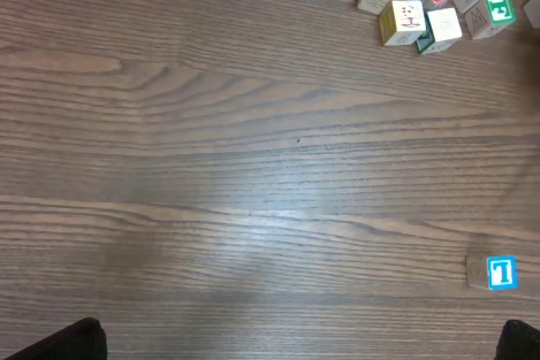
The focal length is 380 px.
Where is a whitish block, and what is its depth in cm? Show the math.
Pixel: (402, 22)
Endpoints: (380, 23), (425, 23)
Apparent size = 425 - 380 = 45 px
Actual size ≈ 4.2 cm
Depth = focal length × actual size / apparent size = 380 × 4.2 / 45 = 35.5 cm
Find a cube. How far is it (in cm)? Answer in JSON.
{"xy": [443, 33], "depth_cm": 35.0}
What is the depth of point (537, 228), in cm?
39.4
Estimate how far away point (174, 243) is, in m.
0.315
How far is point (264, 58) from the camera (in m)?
0.343
